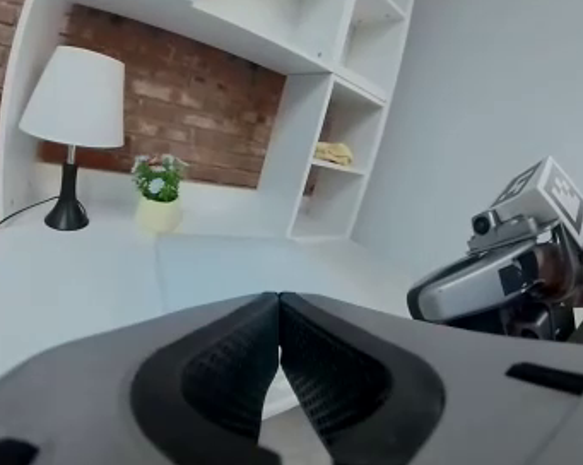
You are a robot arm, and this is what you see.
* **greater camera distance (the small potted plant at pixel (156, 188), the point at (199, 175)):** the point at (199, 175)
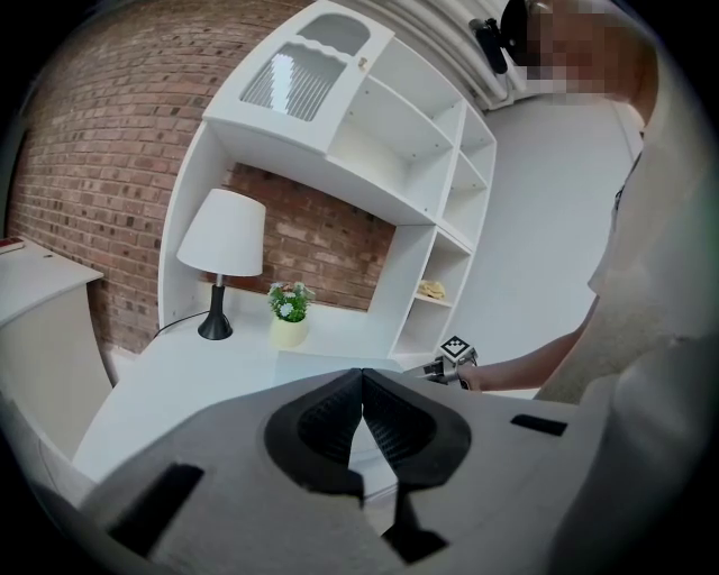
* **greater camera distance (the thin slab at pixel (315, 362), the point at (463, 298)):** the point at (463, 298)
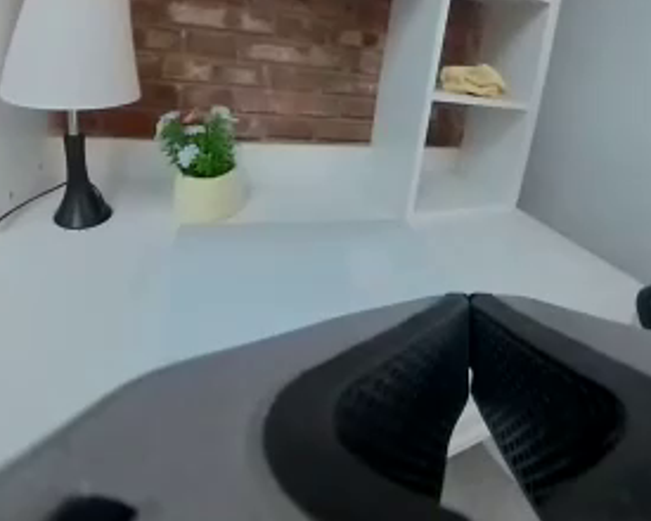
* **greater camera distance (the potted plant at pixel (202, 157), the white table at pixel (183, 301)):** the potted plant
